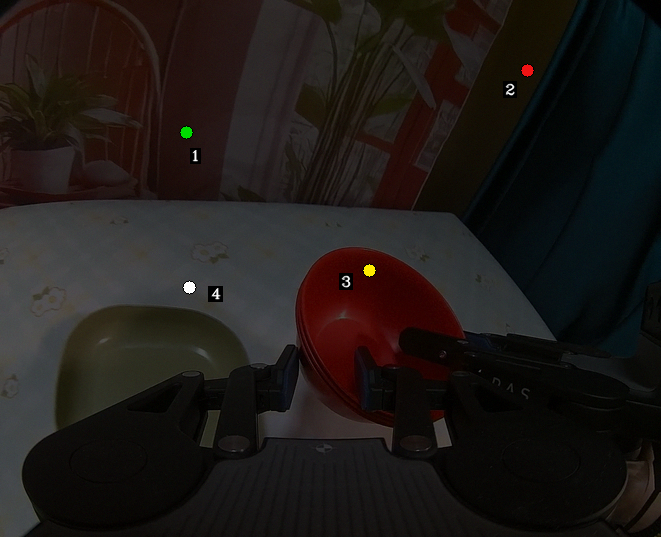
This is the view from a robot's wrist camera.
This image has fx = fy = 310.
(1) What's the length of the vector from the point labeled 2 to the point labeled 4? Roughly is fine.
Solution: Looks like 80 cm.
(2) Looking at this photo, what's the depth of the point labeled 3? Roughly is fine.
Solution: I'd say 21 cm.
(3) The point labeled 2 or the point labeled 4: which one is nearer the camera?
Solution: Looks like the point labeled 4.
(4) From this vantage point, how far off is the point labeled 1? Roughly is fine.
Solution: Somewhere near 40 cm.
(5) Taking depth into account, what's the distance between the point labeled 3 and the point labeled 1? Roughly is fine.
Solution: That's roughly 38 cm.
